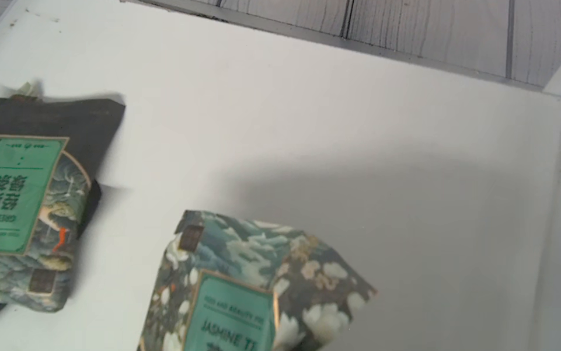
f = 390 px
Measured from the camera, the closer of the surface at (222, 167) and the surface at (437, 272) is the surface at (437, 272).
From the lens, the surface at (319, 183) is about 15.4 centimetres away.
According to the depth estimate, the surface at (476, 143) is 15.0 centimetres from the camera.
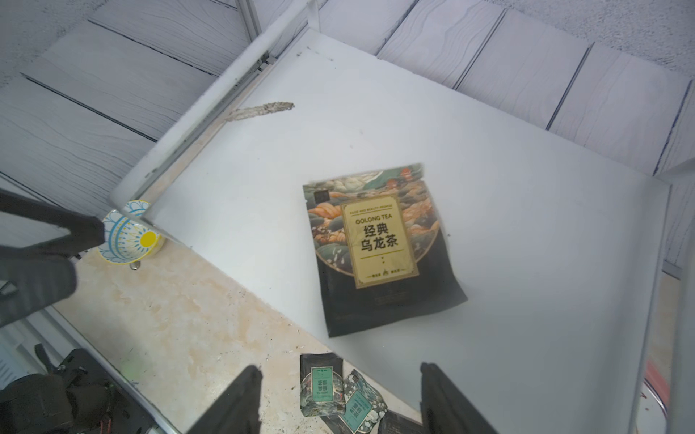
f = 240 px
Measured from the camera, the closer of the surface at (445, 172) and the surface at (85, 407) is the surface at (445, 172).
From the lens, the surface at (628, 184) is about 16.1 centimetres away.
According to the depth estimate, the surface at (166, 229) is 15.3 centimetres from the camera.
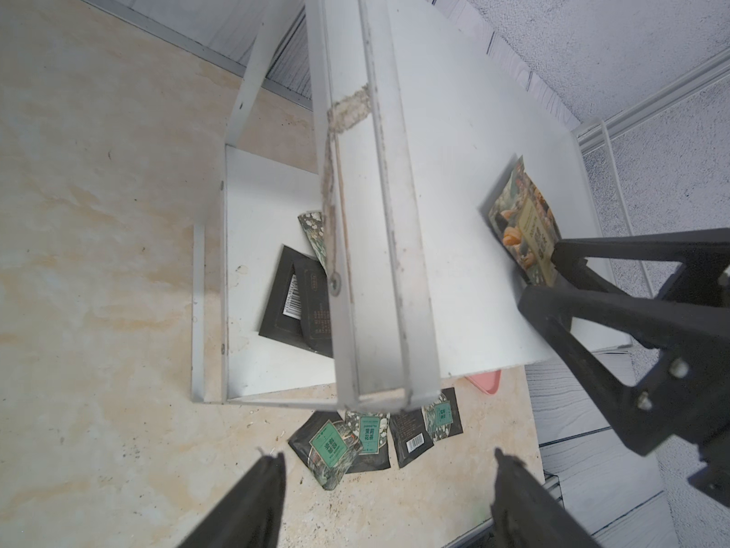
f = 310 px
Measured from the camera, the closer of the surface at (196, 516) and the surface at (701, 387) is the surface at (701, 387).
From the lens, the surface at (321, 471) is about 39.4 centimetres away.
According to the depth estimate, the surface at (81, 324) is 30.9 centimetres from the camera.
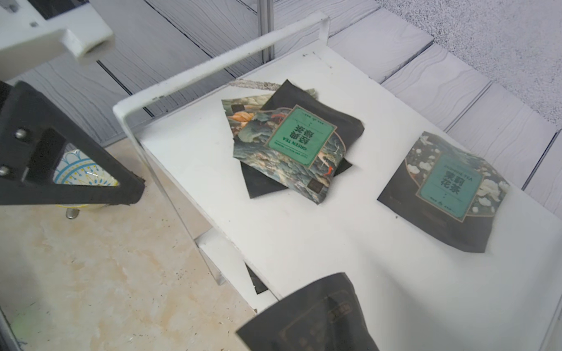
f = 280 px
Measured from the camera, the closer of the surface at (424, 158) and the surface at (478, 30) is the surface at (424, 158).
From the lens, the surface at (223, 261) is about 34.2 centimetres away.
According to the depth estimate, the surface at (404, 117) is 24.4 centimetres from the camera.
